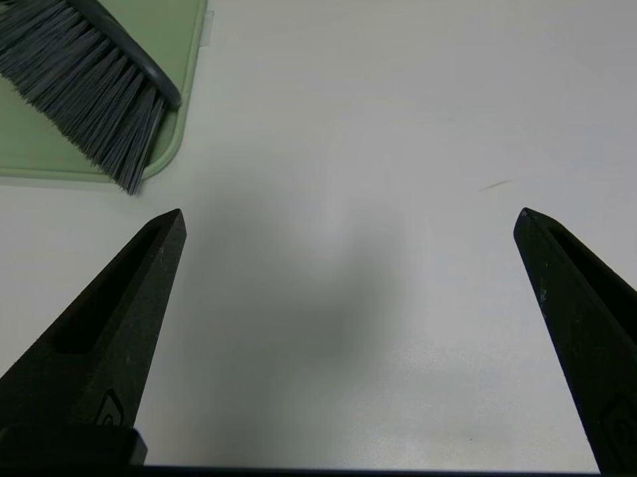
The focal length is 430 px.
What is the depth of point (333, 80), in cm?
28.7
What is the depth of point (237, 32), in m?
0.299
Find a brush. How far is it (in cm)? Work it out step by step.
Pixel: (58, 47)
Edges: (47, 117), (129, 36)
Size in pixels = sqrt((129 - 47)^2 + (117 - 36)^2) = 115 px
Actual size ≈ 6.4 cm
Distance from the camera = focal length * actual size / size in pixels = 430 * 6.4 / 115 = 23.9 cm
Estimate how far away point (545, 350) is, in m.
0.239
